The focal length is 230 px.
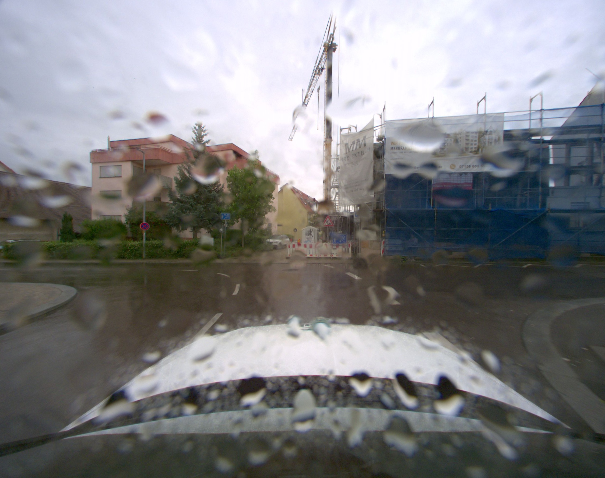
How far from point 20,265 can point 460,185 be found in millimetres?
34514

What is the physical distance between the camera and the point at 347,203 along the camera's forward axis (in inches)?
601

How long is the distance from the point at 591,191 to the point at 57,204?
50.7 metres

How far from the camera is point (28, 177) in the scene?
28.6 meters

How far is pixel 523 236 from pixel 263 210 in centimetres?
1614

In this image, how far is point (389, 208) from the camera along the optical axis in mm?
12699

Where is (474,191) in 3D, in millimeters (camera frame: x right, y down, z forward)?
(9747, -2679, 13170)

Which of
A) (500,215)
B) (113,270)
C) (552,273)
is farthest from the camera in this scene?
(113,270)

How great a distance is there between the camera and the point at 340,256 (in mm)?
15829

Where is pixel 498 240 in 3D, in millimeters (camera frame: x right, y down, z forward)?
(9765, 148, 11504)

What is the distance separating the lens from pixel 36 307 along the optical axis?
4.97 metres

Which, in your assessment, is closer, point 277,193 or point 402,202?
point 402,202

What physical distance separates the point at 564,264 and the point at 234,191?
20.8m

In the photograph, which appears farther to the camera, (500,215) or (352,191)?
(352,191)

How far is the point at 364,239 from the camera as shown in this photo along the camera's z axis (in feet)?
50.5

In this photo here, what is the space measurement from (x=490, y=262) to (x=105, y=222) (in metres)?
31.8

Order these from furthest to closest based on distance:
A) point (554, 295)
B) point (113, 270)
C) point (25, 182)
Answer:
point (25, 182), point (113, 270), point (554, 295)

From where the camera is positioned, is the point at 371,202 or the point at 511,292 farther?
the point at 371,202

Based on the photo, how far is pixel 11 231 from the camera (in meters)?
24.4

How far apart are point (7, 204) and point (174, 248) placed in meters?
24.2

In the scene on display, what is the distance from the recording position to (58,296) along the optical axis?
20.0 feet

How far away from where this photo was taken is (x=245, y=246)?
20161 millimetres

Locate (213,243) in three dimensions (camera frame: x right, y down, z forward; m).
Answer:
(-7.50, 0.48, 18.27)
